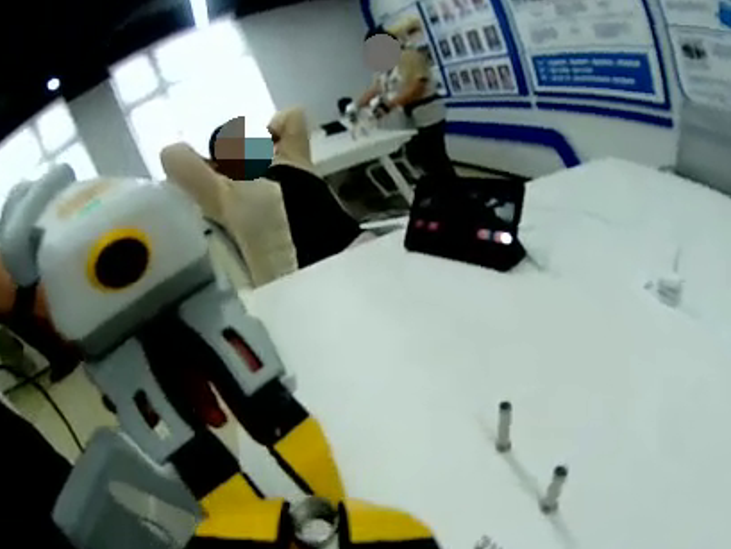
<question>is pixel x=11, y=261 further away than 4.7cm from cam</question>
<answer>Yes</answer>
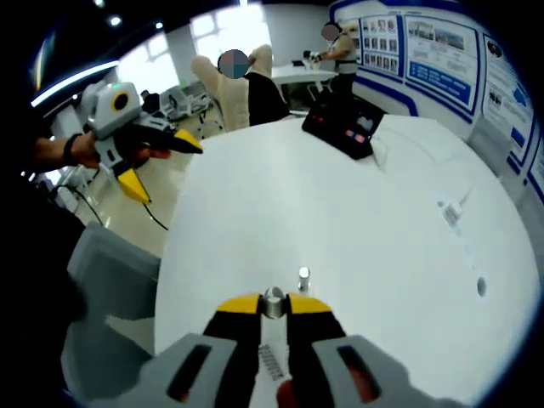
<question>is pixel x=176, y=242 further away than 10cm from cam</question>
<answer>Yes</answer>
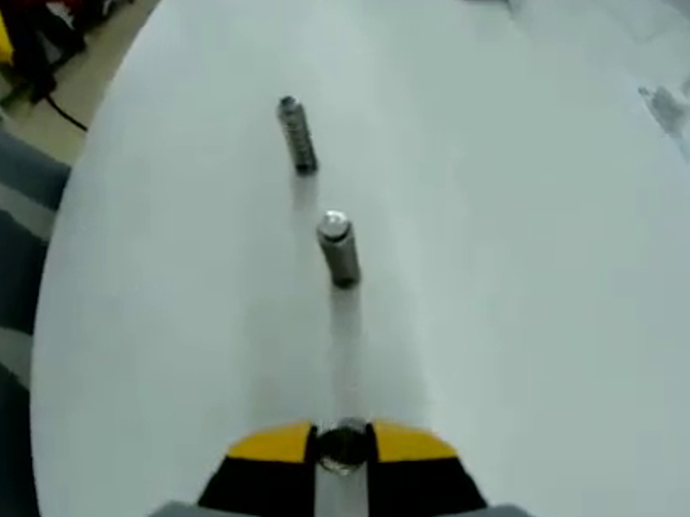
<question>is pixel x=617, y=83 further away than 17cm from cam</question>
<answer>Yes</answer>
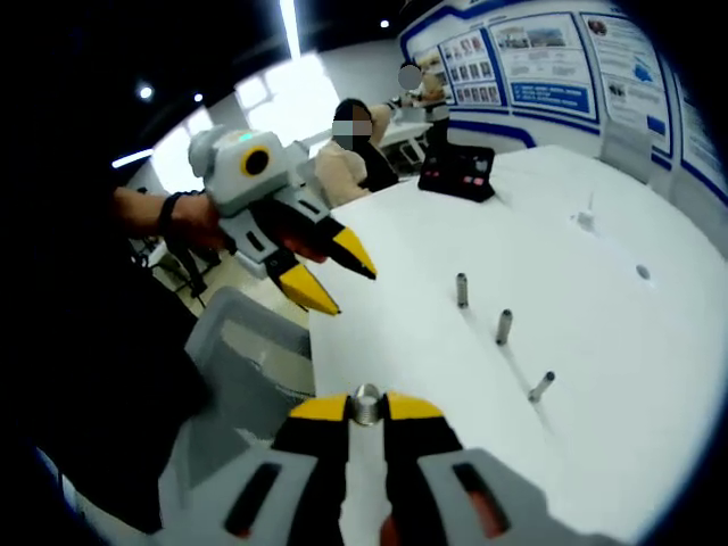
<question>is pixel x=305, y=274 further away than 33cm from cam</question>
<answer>No</answer>
